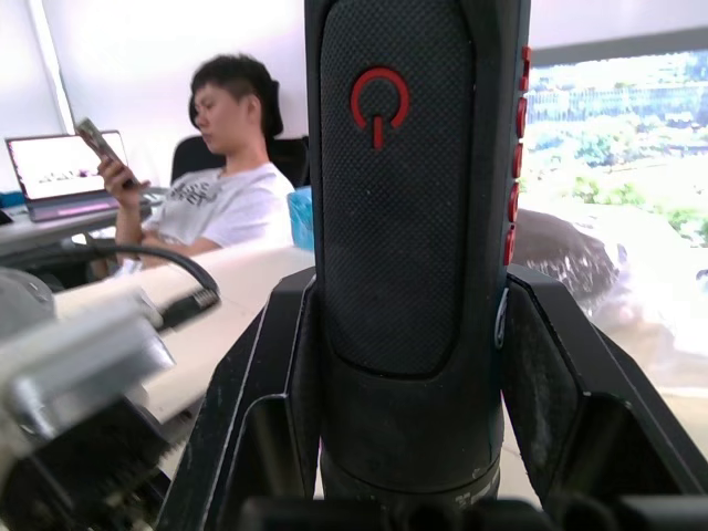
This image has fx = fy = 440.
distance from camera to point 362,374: 7.7 centimeters
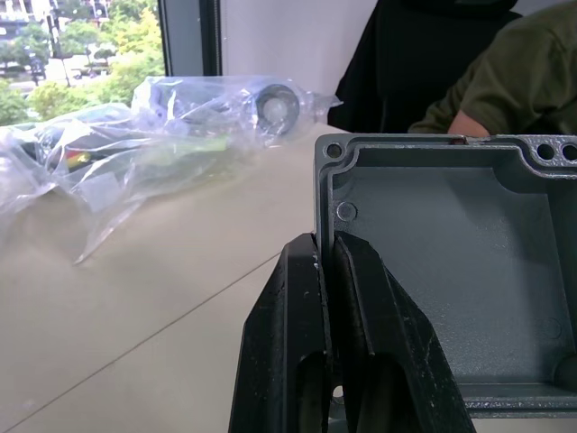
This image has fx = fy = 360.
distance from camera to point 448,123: 70.0 centimeters
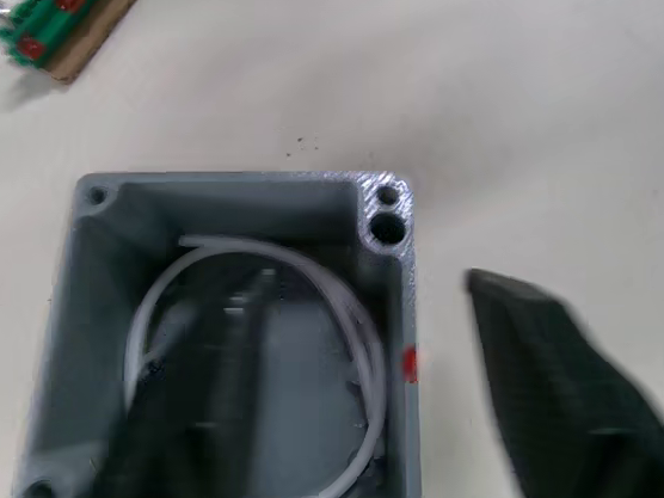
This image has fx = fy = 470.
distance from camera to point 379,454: 11.2 centimeters
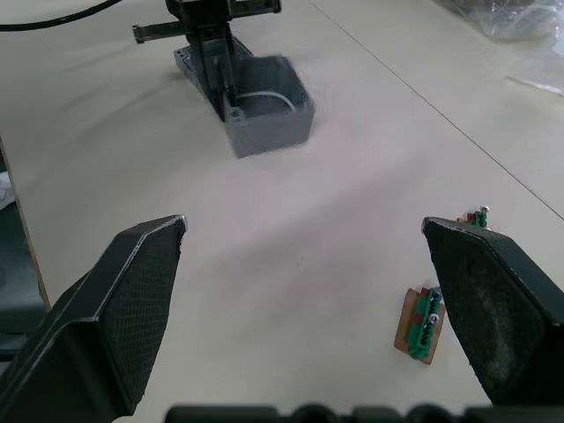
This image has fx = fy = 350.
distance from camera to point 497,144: 33.0 centimeters
